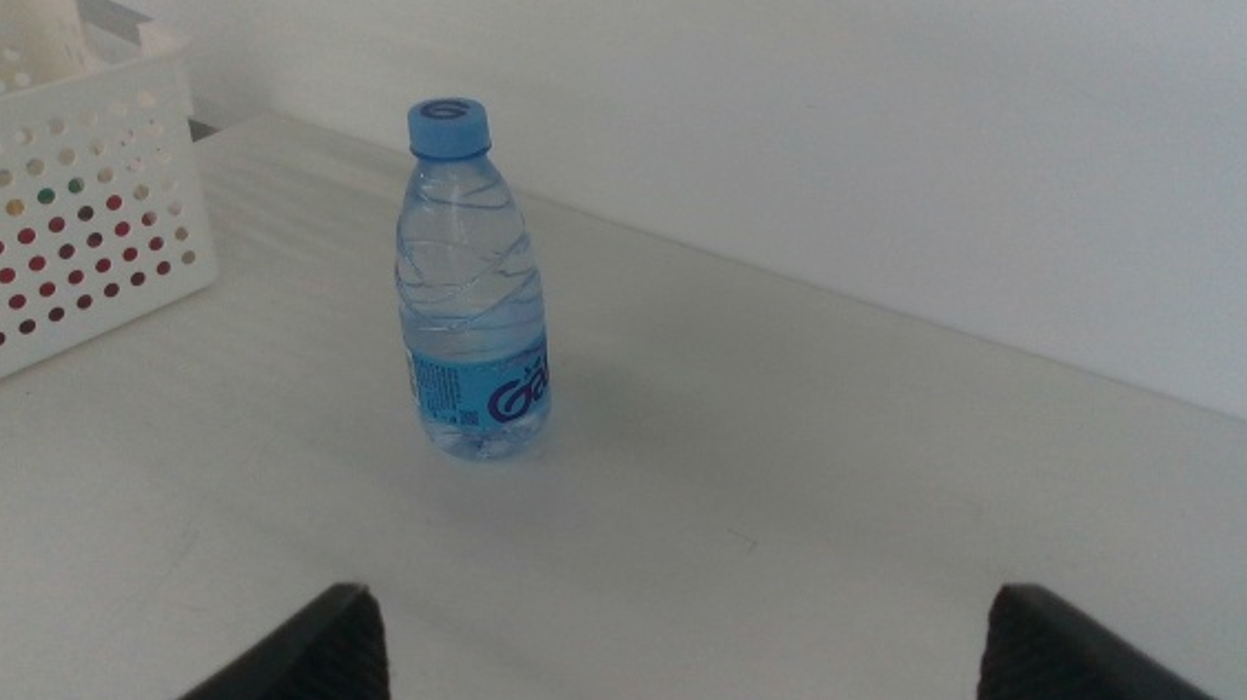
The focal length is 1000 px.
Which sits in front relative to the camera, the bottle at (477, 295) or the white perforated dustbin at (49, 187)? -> The bottle is in front.
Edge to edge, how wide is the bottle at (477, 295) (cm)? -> It measures about 6.0 cm.
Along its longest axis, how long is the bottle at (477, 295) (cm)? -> That's around 16.6 cm.
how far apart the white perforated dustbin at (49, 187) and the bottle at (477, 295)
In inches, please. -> approx 9.6 in
